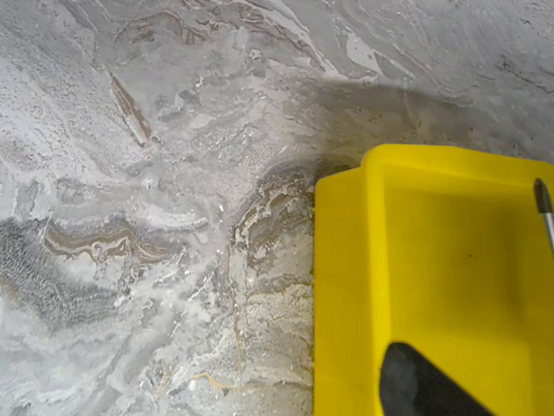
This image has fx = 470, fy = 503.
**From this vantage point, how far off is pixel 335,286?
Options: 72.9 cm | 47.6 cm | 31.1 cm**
31.1 cm

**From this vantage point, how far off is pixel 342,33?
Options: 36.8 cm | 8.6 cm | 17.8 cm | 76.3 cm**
36.8 cm

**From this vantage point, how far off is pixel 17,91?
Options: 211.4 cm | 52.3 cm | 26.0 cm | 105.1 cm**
26.0 cm

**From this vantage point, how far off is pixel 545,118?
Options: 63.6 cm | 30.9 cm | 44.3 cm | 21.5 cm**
44.3 cm

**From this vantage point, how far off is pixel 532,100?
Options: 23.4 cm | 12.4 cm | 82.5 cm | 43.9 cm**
43.9 cm

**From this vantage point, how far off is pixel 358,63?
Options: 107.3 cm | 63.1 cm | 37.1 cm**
37.1 cm

